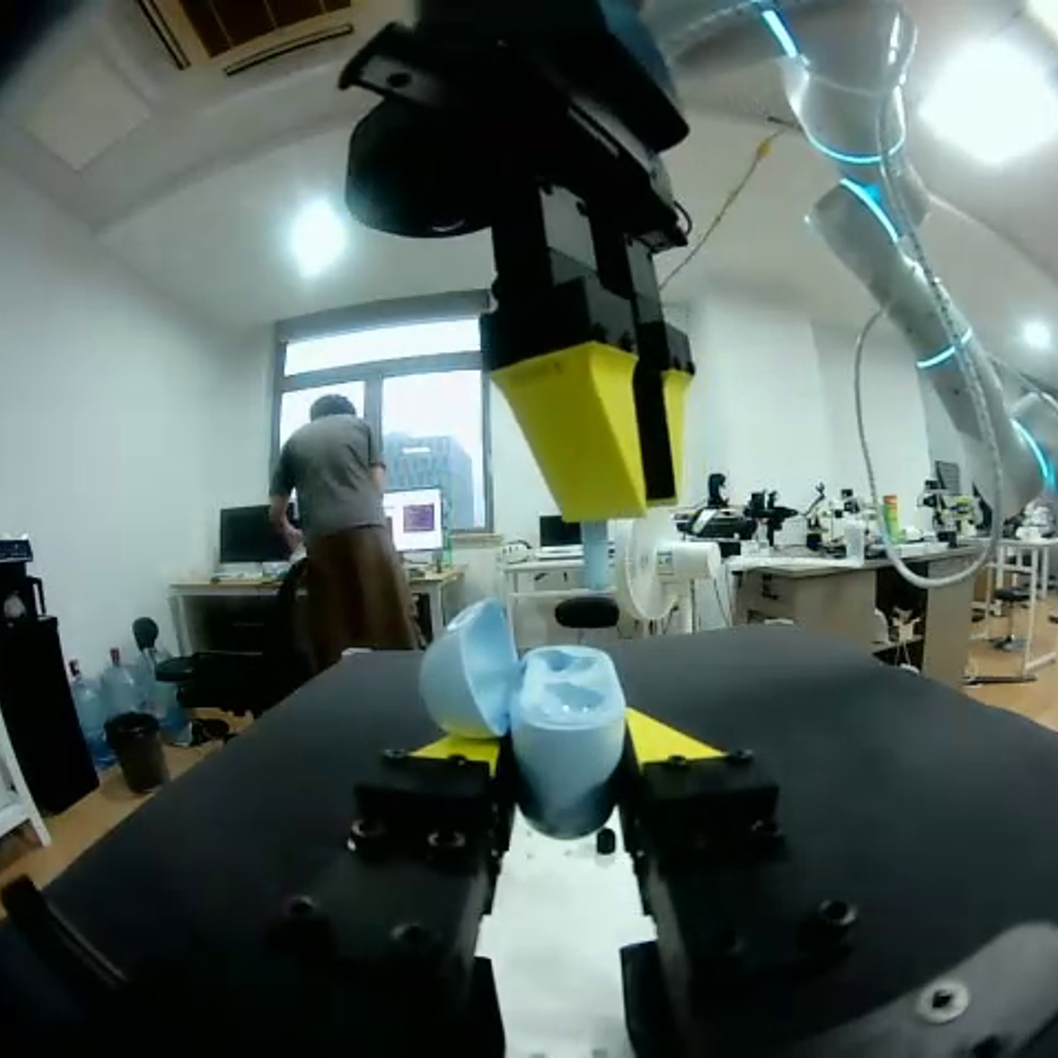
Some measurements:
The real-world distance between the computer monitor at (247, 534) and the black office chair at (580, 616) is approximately 1944mm.
